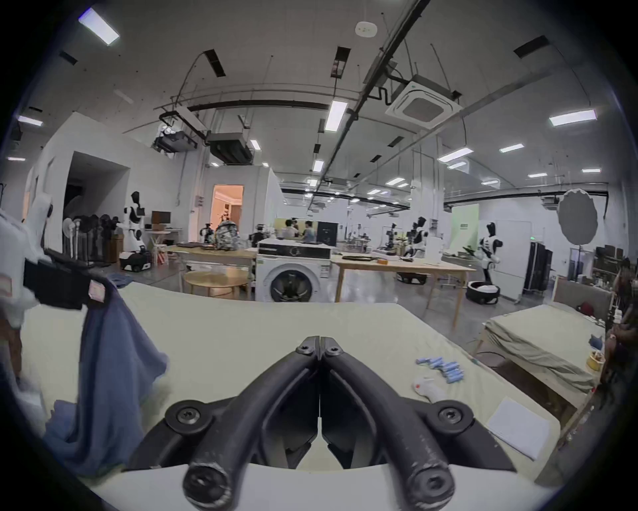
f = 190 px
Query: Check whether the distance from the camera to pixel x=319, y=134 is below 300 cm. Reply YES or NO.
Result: NO
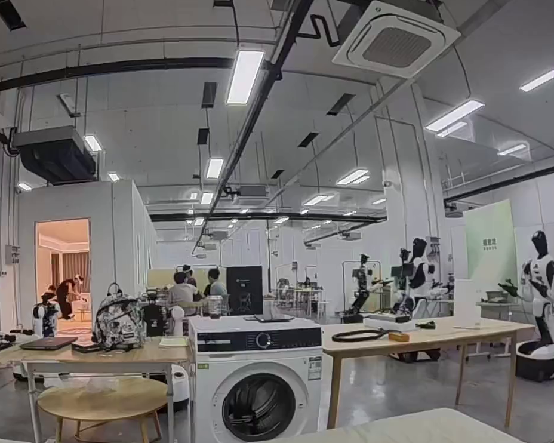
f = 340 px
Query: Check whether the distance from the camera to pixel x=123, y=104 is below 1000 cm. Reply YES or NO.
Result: YES
